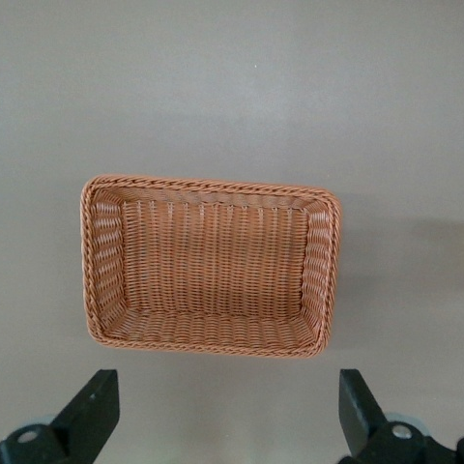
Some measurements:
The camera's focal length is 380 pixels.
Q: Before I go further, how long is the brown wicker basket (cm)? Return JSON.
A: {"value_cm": 34.3}
